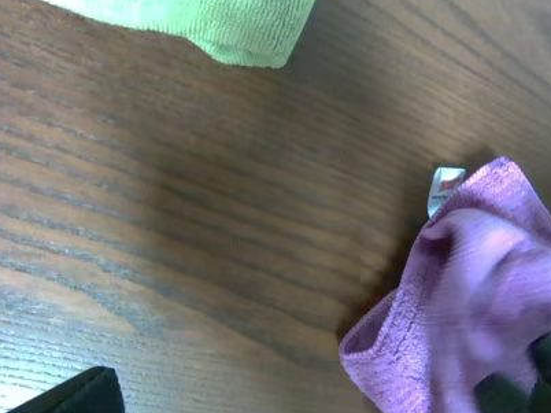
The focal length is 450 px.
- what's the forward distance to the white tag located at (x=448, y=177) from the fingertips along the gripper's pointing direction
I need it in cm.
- ~17.9 centimetres.
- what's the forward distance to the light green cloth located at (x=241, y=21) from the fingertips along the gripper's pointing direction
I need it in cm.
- ~13.7 centimetres.
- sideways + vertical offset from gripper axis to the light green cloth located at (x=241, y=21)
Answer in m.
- 0.033 metres to the left and 0.070 metres up.
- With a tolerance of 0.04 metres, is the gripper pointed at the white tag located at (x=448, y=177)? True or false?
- False.
